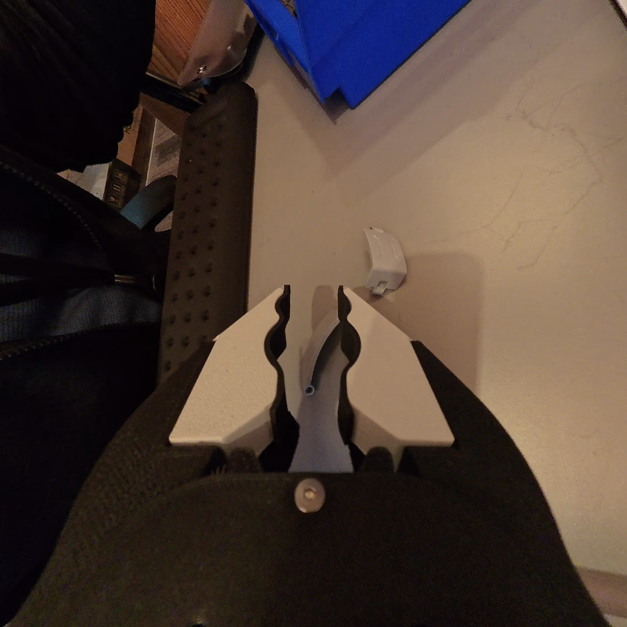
estimated depth of the point at (487, 85) (inches):
6.6
the point at (164, 437) range from camera (inches):
2.5
the point at (598, 91) compared to the point at (57, 266), nearer:
point at (598, 91)
nearer to lens (the point at (306, 340) / the point at (390, 592)):
point at (390, 592)
the point at (522, 356) distance to camera (inches):
5.4
line length the point at (487, 85) to the point at (164, 437) (inches):
9.9
